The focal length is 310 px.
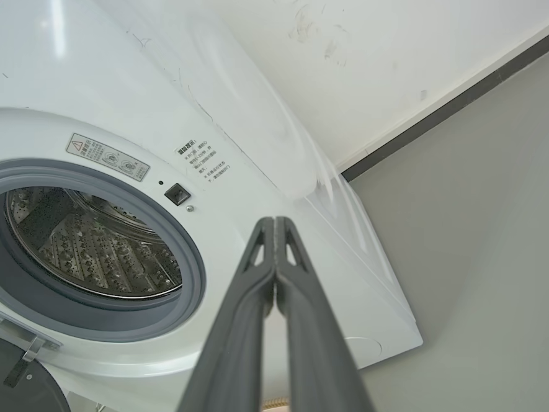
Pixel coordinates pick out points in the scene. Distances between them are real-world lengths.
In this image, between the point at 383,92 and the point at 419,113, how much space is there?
0.127 meters

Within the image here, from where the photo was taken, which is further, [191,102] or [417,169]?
[417,169]

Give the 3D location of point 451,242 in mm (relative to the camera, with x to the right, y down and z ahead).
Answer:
(374, 76, 643)

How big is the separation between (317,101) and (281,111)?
0.901 ft

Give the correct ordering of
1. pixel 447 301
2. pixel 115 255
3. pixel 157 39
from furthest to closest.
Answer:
pixel 115 255, pixel 447 301, pixel 157 39

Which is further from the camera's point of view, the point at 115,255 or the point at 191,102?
the point at 115,255

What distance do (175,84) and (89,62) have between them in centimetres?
7.4

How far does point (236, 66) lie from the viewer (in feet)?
1.749

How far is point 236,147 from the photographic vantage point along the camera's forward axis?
310 mm

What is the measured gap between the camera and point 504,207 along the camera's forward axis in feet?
2.017

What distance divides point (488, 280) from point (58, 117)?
2.246ft

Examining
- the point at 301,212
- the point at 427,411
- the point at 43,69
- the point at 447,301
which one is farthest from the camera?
the point at 447,301

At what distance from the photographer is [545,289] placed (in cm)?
47.4

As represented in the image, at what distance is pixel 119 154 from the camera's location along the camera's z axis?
0.330 meters

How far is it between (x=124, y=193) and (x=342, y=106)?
2.371ft

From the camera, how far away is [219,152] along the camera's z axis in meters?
0.310

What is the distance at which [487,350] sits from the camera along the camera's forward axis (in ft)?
1.548

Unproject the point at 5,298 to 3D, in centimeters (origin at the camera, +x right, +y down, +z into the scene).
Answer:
(-42.3, 14.5, 46.1)

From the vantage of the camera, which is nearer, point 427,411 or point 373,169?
point 427,411

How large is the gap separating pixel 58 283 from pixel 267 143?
47.0cm

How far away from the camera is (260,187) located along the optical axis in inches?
13.15

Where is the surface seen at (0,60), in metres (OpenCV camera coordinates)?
(-0.241, -0.128, 0.257)

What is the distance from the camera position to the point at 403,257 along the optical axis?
2.302 ft
